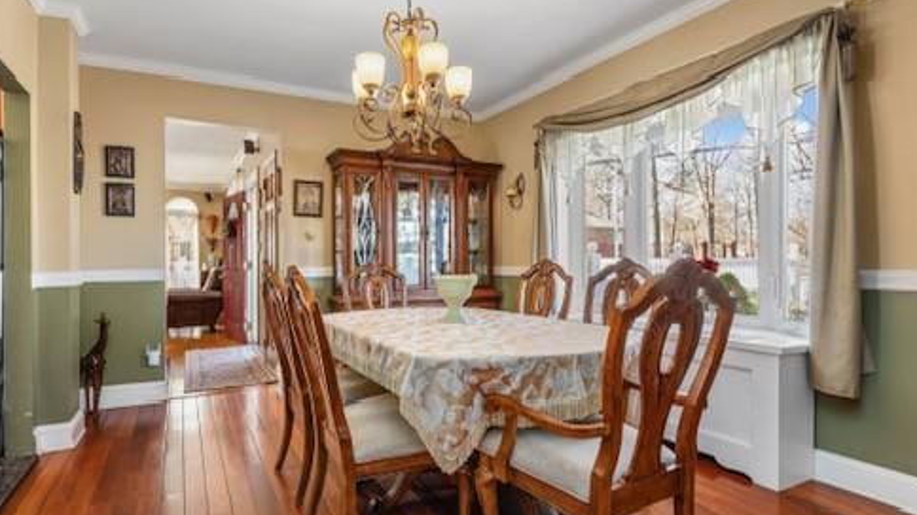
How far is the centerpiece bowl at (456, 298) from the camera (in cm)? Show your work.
Endpoints: (456, 274), (456, 323)
Physical size ≈ 22.2 cm
Apparent size = 323 - 274 = 49 px
Focal length ≈ 510 px
Distance = focal length * physical size / apparent size = 510 * 22.2 / 49 = 231.1 cm
